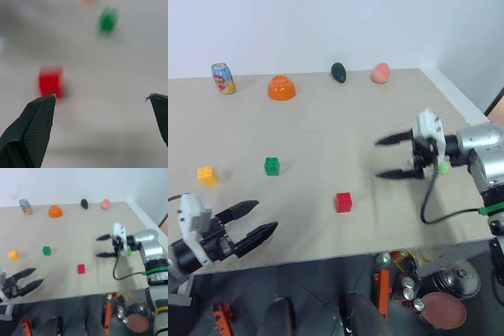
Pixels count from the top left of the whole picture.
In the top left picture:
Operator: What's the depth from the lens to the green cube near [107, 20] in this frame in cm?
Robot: About 28.4 centimeters from the camera.
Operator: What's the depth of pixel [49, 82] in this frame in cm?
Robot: About 17.3 centimeters from the camera.
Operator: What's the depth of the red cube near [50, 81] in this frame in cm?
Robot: About 17.4 centimeters from the camera.
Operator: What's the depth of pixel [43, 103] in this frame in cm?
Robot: About 7.7 centimeters from the camera.
